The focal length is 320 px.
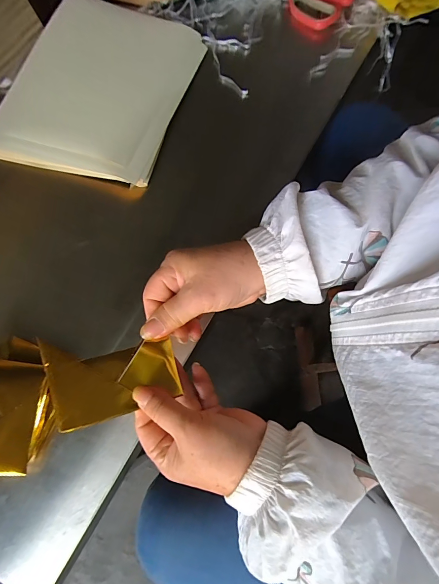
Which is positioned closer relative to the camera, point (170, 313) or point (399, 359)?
point (399, 359)

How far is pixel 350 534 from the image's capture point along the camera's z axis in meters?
0.19

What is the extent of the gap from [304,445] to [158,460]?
0.362 ft

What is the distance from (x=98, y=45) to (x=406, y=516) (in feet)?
1.82

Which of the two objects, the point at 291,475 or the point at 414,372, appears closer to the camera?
the point at 414,372

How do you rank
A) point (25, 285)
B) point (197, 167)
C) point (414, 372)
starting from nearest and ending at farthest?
point (414, 372), point (25, 285), point (197, 167)

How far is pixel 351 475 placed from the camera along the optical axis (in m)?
0.21

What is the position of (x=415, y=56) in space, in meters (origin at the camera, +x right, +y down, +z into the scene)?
(0.624, -0.746, 1.032)

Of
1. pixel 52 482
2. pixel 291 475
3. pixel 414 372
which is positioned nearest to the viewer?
pixel 414 372

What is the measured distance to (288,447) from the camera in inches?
8.62

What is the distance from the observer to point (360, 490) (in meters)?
0.20

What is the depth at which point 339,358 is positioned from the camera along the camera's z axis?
253mm

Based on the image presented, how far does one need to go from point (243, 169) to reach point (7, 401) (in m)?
0.38

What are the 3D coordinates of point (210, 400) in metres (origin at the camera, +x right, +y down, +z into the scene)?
(-0.007, 0.095, 0.277)

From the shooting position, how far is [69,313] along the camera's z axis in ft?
1.16

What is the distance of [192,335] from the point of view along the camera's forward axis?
0.933ft

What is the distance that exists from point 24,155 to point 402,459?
486 mm

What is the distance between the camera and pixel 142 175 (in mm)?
395

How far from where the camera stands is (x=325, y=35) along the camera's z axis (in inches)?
18.05

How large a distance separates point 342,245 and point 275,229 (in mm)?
53

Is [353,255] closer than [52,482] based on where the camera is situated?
Yes

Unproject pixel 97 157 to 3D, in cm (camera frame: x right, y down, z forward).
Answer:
(-14.3, -15.7, 38.7)

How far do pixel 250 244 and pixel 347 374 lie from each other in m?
0.12
